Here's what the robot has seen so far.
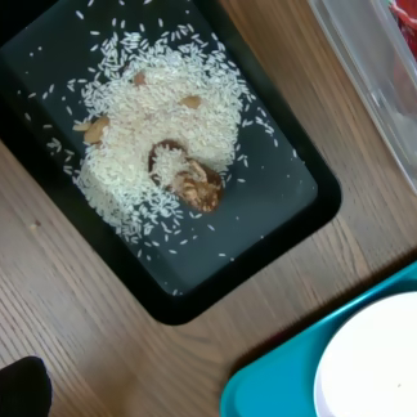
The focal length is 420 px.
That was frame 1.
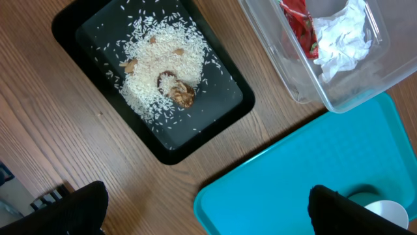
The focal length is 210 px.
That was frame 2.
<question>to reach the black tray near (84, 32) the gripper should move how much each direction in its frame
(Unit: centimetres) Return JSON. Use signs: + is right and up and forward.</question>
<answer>{"right_cm": -19.2, "up_cm": 4.8, "forward_cm": 27.6}</answer>
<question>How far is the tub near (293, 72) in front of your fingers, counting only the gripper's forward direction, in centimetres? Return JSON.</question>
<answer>{"result_cm": 28.4}</answer>
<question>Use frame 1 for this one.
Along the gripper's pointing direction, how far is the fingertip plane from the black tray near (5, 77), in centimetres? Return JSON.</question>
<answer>{"result_cm": 27.4}</answer>
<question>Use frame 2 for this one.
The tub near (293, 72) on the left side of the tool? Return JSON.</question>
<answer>{"result": false}</answer>
